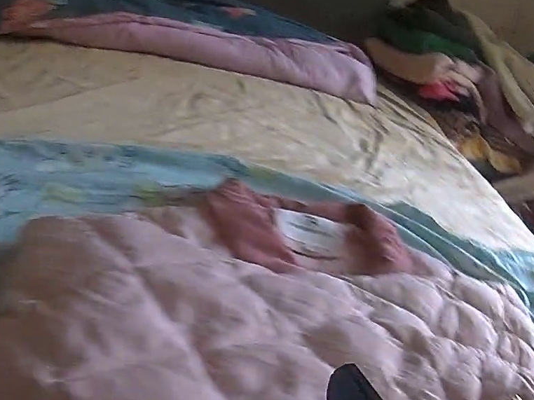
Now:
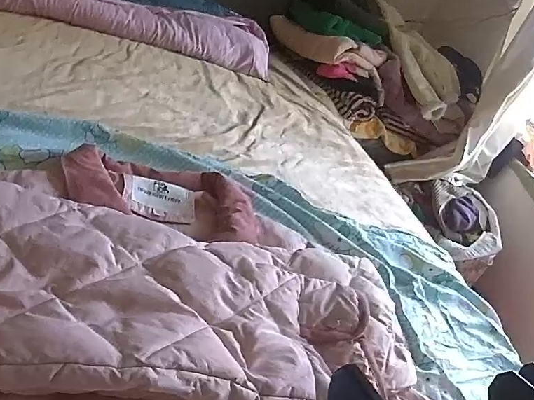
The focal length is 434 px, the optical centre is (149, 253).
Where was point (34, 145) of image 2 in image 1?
[173, 180]
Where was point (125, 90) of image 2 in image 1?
[247, 123]
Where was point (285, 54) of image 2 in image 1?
[385, 77]
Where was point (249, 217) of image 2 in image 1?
[399, 247]
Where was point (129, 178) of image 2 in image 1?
[279, 213]
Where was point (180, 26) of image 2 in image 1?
[286, 56]
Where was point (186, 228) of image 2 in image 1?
[340, 263]
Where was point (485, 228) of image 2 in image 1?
out of view
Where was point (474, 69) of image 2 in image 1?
out of view
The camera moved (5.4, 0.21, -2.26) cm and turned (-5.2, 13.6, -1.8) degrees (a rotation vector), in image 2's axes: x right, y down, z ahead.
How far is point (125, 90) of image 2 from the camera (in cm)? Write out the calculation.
Same point in image 1: (247, 123)
Lens distortion: too large to triangulate
Depth by eye ≈ 78.5 cm
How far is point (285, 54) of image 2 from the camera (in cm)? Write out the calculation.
Same point in image 1: (385, 77)
Lens distortion: too large to triangulate
Depth by eye ≈ 173.1 cm
